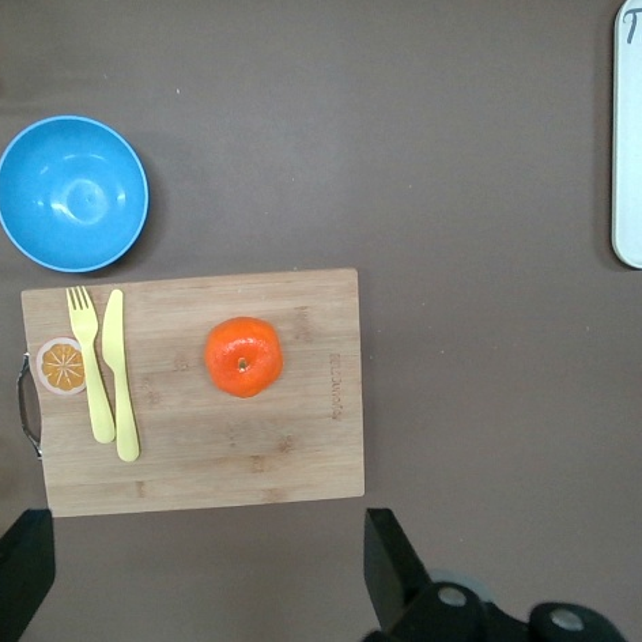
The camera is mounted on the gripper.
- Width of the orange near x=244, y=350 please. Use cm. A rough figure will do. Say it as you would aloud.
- seven centimetres
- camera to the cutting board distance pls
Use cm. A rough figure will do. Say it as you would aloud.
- fifty-four centimetres
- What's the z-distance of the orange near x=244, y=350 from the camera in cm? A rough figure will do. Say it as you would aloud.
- forty-seven centimetres
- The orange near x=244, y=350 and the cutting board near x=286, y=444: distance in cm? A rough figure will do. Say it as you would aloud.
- thirteen centimetres
